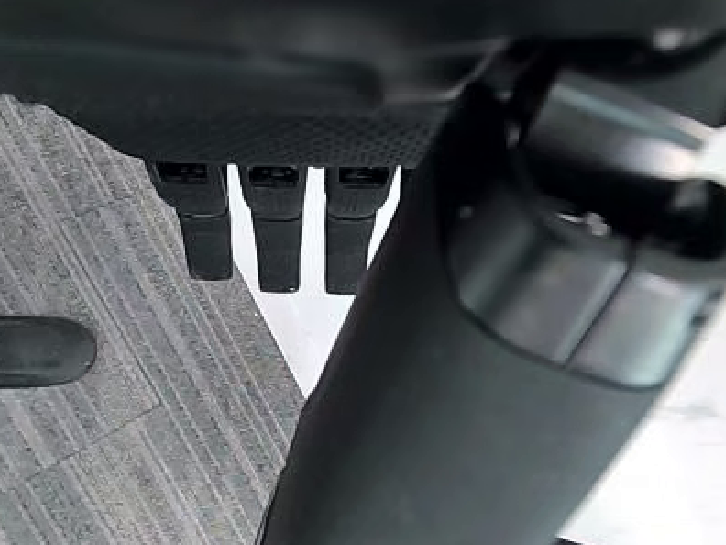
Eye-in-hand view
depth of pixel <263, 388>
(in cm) ~63.2 cm.
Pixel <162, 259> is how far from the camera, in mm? ~601 mm.
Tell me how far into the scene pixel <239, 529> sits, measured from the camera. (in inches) ~23.2 in.
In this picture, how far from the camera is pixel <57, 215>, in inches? ~22.1 in.
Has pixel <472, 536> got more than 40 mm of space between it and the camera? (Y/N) Y.
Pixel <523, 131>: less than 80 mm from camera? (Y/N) Y.
